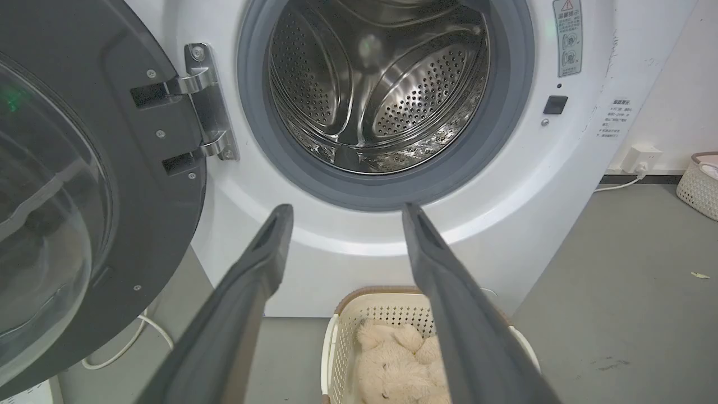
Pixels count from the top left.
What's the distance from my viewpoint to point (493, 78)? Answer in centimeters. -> Roughly 34.8 cm.
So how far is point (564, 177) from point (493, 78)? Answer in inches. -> Roughly 6.6 in.
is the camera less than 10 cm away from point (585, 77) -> No.
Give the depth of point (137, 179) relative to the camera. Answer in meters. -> Roughly 0.289 m.
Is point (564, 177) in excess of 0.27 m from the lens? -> Yes.
